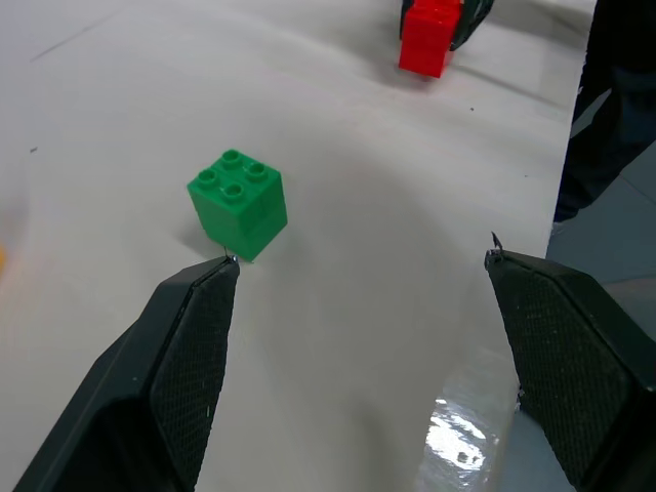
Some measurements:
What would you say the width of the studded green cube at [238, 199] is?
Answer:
roughly 4.7 cm
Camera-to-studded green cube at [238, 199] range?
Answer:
The studded green cube at [238, 199] sits about 17.8 cm away.
